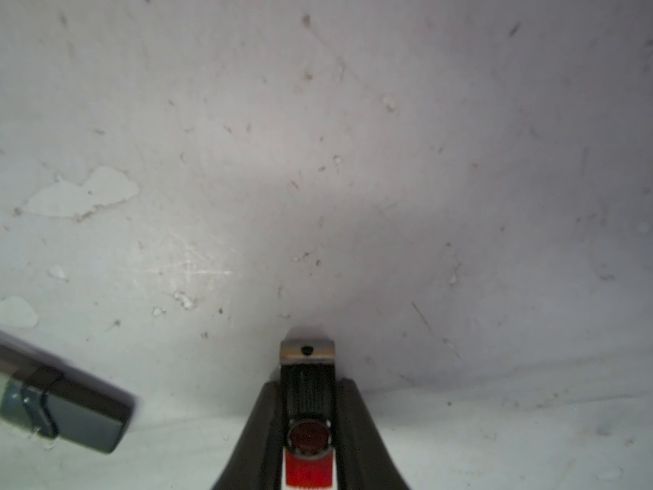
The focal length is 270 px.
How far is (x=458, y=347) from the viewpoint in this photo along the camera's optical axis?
0.10 metres

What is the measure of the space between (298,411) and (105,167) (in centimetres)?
8.7

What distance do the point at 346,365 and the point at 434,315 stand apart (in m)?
0.03

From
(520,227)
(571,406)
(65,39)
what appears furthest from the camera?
(571,406)

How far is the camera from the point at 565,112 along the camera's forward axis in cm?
7.8

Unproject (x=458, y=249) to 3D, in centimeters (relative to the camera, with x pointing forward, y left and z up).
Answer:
(8.6, -3.9, -0.1)

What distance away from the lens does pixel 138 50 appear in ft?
0.21

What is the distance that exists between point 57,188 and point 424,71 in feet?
0.34

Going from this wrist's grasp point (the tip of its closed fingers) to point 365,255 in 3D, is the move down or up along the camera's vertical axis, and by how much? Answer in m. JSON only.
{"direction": "up", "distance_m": 0.046}

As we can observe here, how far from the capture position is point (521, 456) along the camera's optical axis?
0.369 feet

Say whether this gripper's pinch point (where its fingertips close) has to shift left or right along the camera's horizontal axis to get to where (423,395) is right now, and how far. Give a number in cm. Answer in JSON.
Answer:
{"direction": "right", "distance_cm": 4.0}

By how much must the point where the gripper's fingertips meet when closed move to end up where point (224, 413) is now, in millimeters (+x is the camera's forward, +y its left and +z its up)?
(2, 31, -8)

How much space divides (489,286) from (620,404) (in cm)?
7.0

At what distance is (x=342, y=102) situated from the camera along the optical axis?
72 mm

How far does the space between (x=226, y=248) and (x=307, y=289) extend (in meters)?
0.03

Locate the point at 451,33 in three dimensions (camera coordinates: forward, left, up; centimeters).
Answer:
(7.0, -3.1, 4.9)

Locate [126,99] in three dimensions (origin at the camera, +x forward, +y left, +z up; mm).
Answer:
(67, 52, 35)

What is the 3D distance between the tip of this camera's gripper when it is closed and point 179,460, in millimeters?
58

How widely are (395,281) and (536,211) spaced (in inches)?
1.75

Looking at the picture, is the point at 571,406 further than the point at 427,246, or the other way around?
the point at 571,406

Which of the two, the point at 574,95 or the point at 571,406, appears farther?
the point at 571,406

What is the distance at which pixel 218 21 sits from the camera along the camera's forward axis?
64 mm

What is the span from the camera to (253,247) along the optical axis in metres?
0.08

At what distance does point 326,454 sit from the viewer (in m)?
0.09

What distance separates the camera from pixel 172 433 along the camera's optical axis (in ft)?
0.33

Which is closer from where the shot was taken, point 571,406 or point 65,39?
point 65,39

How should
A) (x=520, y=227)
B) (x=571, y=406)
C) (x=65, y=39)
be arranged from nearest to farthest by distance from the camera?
1. (x=65, y=39)
2. (x=520, y=227)
3. (x=571, y=406)
